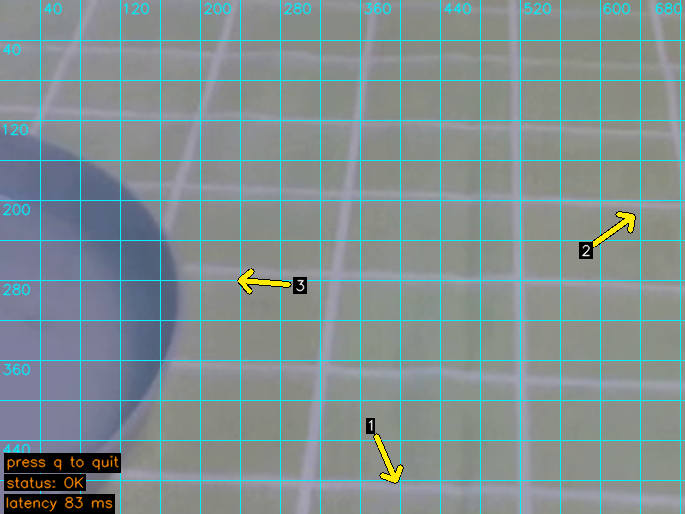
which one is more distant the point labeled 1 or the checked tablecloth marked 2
The checked tablecloth marked 2 is the farther one.
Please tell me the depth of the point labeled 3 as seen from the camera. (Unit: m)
About 0.419 metres.
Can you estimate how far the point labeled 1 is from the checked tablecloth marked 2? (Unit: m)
Around 0.140 metres.
